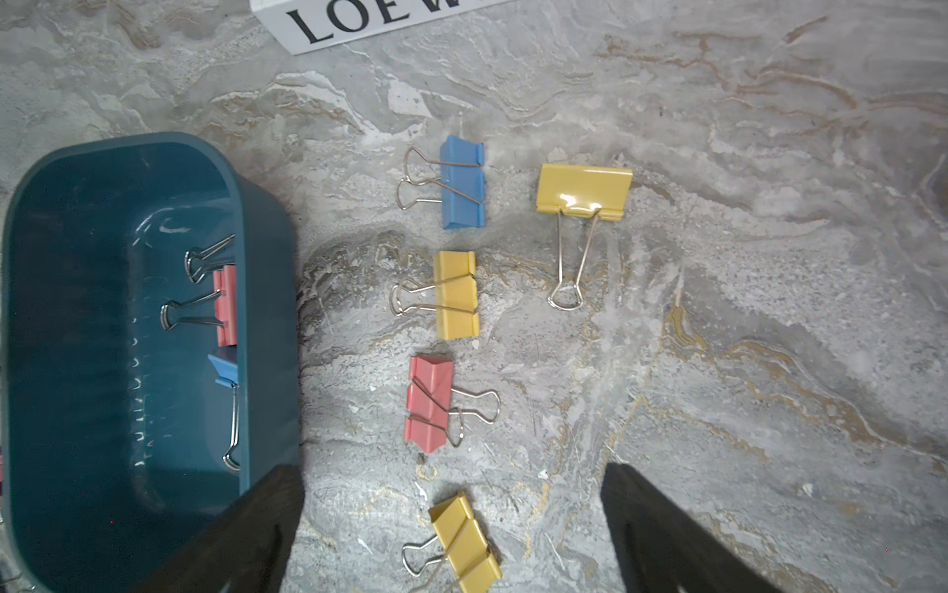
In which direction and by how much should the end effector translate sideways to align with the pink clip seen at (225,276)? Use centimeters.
15.7 cm to the left
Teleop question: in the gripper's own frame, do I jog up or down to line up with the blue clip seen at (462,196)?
Up
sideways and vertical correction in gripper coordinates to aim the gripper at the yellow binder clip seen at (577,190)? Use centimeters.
7.1 cm to the right / 5.1 cm up
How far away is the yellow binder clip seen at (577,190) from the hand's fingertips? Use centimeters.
About 16.4 cm
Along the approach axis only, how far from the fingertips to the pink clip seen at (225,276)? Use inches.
About 5.5 in
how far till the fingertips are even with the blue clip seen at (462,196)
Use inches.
About 5.8 in
